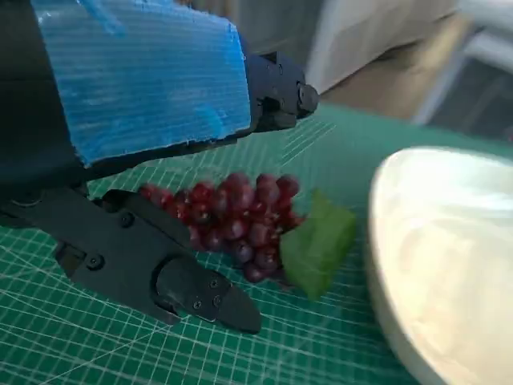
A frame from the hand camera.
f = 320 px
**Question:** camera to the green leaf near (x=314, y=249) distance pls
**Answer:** 20.6 centimetres

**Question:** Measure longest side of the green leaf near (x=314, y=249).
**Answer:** 6.3 centimetres

